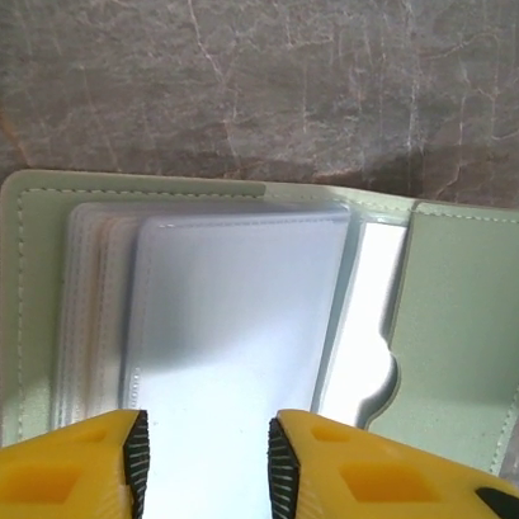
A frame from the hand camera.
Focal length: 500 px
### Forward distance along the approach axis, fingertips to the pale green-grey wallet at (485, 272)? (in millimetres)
about 57mm

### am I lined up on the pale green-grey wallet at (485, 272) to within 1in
nope

